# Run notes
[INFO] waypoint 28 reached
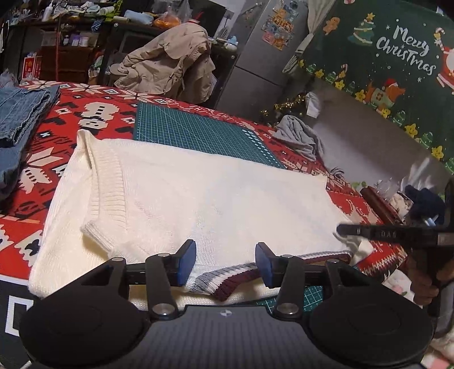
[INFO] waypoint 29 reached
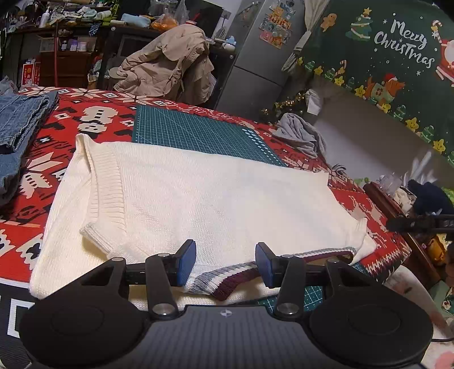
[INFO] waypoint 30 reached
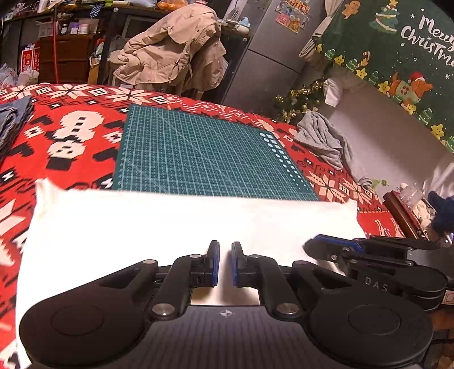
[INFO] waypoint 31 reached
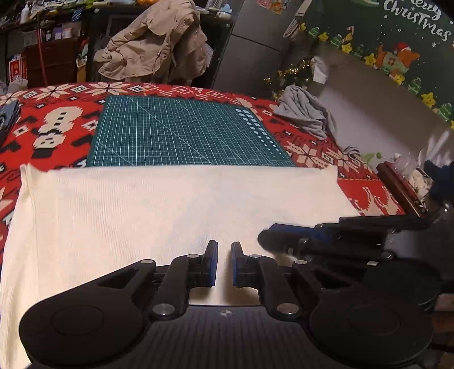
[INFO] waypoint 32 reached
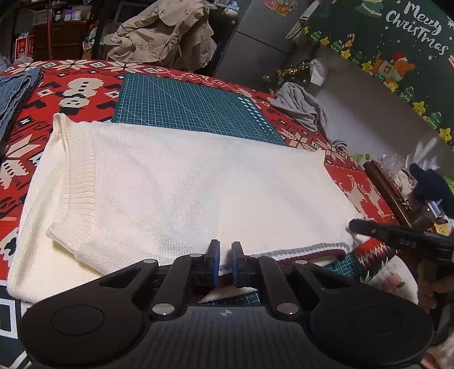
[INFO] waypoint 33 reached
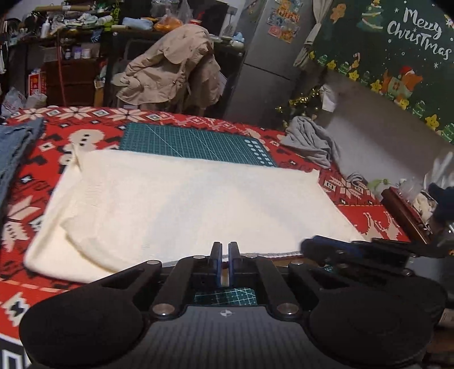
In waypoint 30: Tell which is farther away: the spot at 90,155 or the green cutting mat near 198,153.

the green cutting mat near 198,153

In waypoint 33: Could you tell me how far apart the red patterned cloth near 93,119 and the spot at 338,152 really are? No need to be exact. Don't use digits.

sixty-two centimetres

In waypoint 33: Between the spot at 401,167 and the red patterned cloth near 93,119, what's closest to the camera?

the red patterned cloth near 93,119

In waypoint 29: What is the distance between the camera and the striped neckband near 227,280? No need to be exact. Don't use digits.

fourteen centimetres

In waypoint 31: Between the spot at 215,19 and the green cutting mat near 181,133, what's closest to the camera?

the green cutting mat near 181,133

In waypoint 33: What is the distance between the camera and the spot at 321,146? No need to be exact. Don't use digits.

fifty-two centimetres

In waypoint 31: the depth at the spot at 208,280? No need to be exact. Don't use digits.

ten centimetres

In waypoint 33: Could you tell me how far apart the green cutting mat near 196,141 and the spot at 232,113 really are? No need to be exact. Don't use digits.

one hundred thirty-three centimetres

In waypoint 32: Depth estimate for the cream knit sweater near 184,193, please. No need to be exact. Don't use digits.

nineteen centimetres

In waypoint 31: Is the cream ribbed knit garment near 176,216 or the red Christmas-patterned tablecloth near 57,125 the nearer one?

the cream ribbed knit garment

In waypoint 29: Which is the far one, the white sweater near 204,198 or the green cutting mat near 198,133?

the green cutting mat

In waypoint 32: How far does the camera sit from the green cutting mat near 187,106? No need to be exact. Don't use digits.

thirty-three centimetres

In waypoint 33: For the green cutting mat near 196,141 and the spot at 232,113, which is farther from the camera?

the spot at 232,113

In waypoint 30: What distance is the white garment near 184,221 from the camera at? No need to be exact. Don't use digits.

eighteen centimetres

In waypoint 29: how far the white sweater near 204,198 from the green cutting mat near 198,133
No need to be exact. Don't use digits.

twenty-one centimetres

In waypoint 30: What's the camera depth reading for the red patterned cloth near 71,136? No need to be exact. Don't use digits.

twenty-one centimetres

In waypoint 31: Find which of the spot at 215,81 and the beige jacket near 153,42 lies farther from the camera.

the spot at 215,81

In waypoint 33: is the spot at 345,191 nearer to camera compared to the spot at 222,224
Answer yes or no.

no

